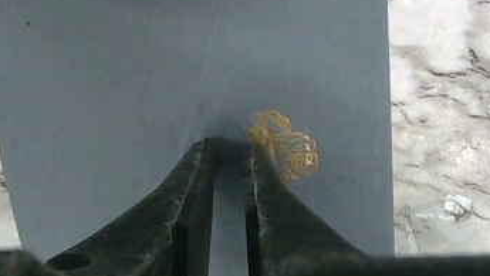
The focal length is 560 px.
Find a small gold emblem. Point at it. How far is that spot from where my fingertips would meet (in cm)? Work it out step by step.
Where the fingertips would meet: pixel (228, 158), depth: about 14.9 cm
Small gold emblem: pixel (291, 148), depth: about 15.2 cm
Ahead = object depth - fingertip depth = 15.2 - 14.9 = 0.3 cm
Right of the fingertips: about 1.7 cm
Down from the fingertips: about -0.2 cm
Distance = sqrt(ahead^2 + right^2 + down^2) = sqrt(0.3^2 + 1.7^2 + (-0.2)^2) = 1.7 cm
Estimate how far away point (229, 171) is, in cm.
15.5
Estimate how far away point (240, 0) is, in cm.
14.2
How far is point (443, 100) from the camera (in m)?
0.14
